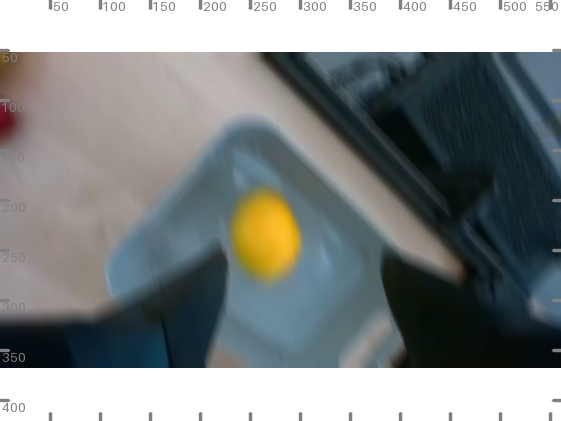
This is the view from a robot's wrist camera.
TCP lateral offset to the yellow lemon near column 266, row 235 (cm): 2.2 to the left
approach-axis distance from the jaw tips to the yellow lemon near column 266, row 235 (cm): 9.2
